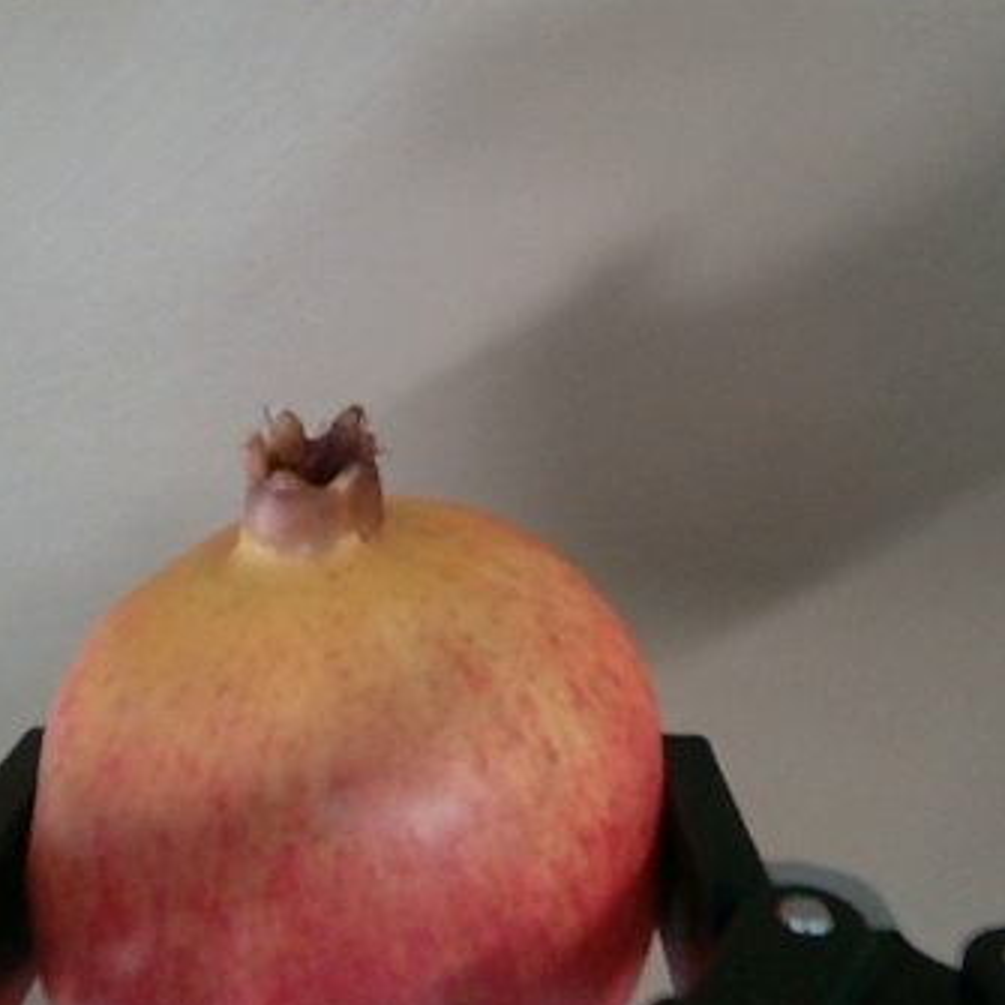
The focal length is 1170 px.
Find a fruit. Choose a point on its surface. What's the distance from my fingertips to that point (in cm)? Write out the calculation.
Where the fingertips would meet: pixel (375, 778), depth ≈ 16.4 cm
Fruit: pixel (355, 769), depth ≈ 11.6 cm
Forward = object depth − fingertip depth = 11.6 − 16.4 = -4.8 cm
Right of the fingertips ≈ 0.1 cm
Down from the fingertips ≈ -1.8 cm
Total distance = √(forward² + right² + down²) = √((-4.8)² + 0.1² + (-1.8)²) = 5.1 cm
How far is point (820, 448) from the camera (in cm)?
23.9
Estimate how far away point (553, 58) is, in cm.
22.6
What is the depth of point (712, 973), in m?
0.101
